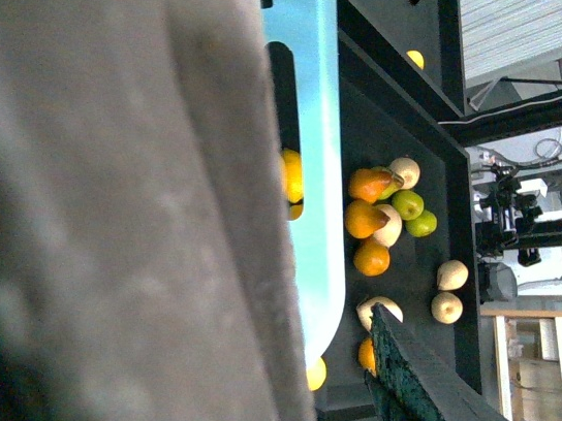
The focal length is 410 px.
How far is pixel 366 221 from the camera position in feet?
2.754

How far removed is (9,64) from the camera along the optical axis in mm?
120

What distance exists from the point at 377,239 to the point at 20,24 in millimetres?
813

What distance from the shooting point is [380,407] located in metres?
0.087

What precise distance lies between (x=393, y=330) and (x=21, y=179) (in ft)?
0.354

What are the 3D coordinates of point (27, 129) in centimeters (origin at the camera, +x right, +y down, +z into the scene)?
(-7.3, -2.3, 11.9)

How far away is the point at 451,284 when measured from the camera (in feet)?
3.735

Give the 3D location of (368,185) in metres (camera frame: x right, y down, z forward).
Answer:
(0.186, -0.053, 0.878)

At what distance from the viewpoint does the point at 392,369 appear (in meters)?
0.082

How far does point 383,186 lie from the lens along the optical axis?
88.7cm

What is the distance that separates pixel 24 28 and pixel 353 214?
0.766 metres

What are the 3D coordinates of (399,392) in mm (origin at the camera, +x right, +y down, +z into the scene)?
(23, 35, 79)

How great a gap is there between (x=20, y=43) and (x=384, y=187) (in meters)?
0.827

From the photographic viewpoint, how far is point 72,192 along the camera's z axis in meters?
0.123

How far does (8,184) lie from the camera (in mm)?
116

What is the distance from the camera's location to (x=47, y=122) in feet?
0.400
